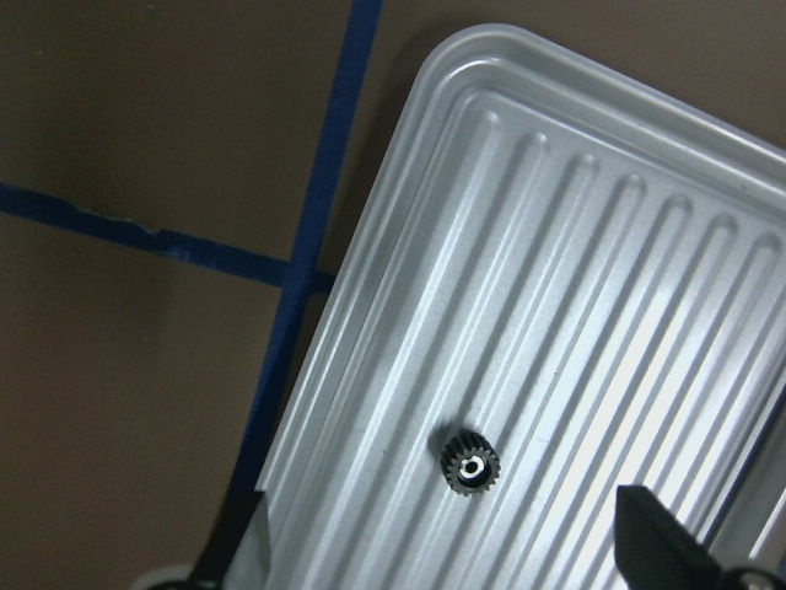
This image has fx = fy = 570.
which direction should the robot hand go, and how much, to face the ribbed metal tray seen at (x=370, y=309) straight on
Left 2.1 cm; up 4.6 cm.

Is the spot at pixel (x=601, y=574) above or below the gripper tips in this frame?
Below.

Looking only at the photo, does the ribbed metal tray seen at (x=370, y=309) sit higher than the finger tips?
Yes.

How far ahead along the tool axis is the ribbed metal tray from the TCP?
5.8 cm.

